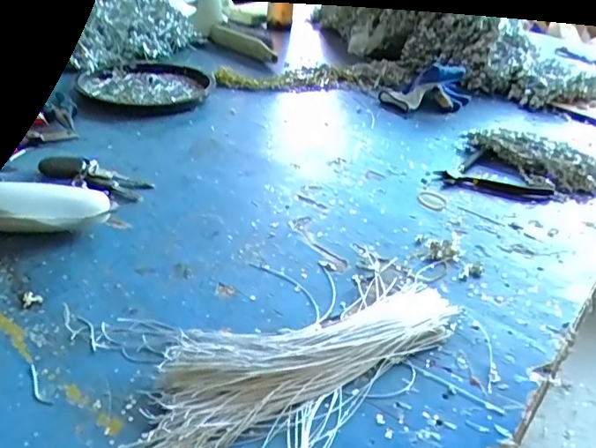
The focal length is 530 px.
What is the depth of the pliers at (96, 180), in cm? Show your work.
Edges: (42, 159), (149, 189)
Real size across the line of sight ≈ 12.8 cm
Apparent size = √((149 - 42)² + (189 - 159)²) = 111 px
Distance = focal length × real size / apparent size = 530 × 12.8 / 111 = 61.1 cm
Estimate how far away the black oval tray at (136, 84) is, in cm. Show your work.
Edges: (74, 86), (214, 86)
Real size across the line of sight ≈ 23.9 cm
Apparent size = 214 - 74 = 140 px
Distance = focal length × real size / apparent size = 530 × 23.9 / 140 = 90.5 cm
